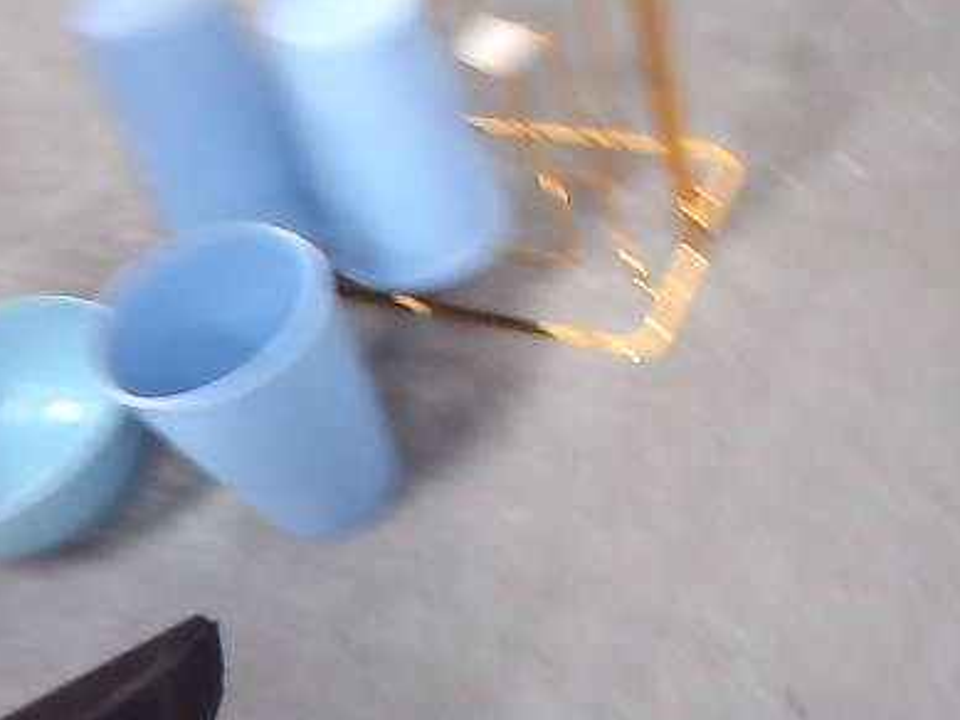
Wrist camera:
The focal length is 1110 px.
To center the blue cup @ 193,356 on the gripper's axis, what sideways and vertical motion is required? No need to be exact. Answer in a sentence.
Go 16 centimetres to the left and 7 centimetres down.
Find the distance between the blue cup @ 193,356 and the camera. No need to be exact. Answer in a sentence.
Its depth is about 41 centimetres.
